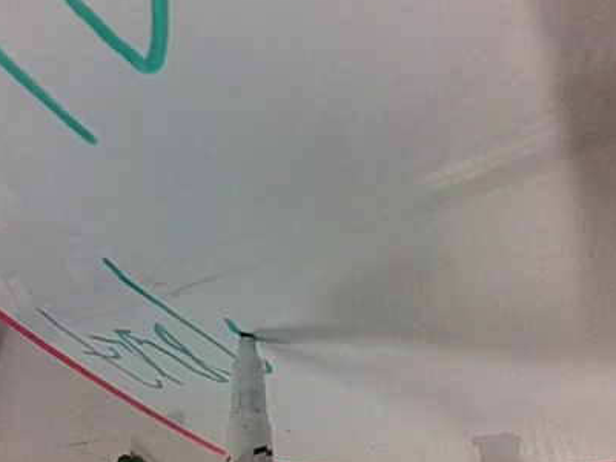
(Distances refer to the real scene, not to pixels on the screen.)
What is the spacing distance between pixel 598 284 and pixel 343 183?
0.056m

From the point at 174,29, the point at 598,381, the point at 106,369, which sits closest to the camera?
the point at 174,29

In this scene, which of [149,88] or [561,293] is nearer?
[149,88]

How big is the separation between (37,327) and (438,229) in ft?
0.515

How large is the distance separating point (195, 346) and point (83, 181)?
69 mm

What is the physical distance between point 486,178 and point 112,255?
8.8 centimetres

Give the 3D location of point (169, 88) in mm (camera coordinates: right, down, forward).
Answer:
(-21, -22, 78)

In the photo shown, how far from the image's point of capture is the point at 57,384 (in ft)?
1.391

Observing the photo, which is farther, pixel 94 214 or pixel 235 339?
pixel 235 339

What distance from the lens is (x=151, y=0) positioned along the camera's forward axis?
0.066 meters

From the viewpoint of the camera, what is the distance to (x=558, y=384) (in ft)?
0.426

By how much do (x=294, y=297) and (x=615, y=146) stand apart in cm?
7.6

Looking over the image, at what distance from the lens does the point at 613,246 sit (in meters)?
0.086

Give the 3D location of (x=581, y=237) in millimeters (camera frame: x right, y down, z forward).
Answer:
(49, 1, 86)

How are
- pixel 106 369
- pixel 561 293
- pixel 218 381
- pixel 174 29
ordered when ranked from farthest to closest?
pixel 106 369, pixel 218 381, pixel 561 293, pixel 174 29

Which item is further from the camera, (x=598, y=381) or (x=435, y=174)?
(x=598, y=381)

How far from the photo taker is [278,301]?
123 mm

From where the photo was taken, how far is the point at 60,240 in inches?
4.86

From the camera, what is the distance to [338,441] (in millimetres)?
204

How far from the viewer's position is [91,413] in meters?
0.381

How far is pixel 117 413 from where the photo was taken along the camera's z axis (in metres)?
0.364

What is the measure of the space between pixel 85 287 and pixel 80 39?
0.087 m

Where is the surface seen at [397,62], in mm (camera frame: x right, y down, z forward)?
(12, -23, 68)
